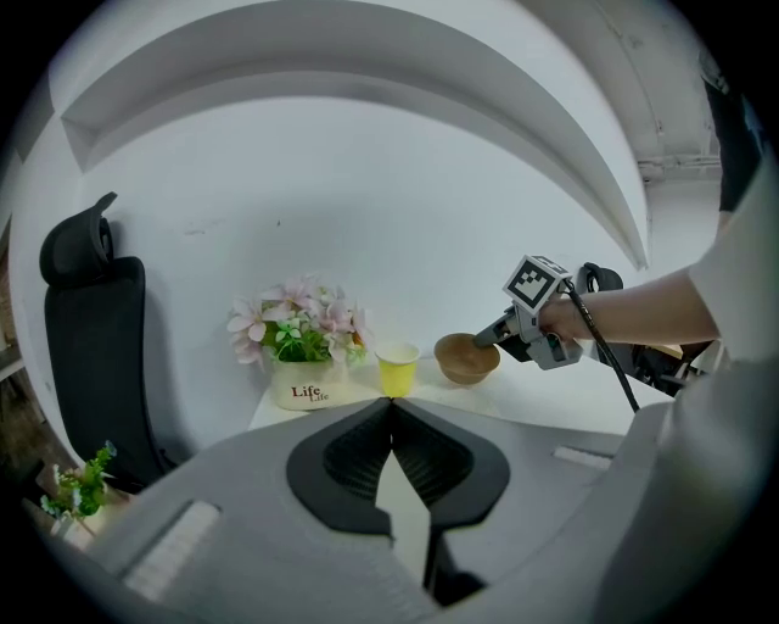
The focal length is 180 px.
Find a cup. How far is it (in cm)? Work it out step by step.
Location: (393, 373)
Opposite edges: (380, 369), (415, 369)
Apparent size = 415 - 380 = 35 px
True size ≈ 5.5 cm
Depth = focal length × true size / apparent size = 180 × 5.5 / 35 = 28.3 cm
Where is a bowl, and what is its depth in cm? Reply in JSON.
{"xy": [464, 354], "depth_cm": 30.5}
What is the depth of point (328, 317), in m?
0.222
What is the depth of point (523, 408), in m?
0.243
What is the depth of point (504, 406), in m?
0.255
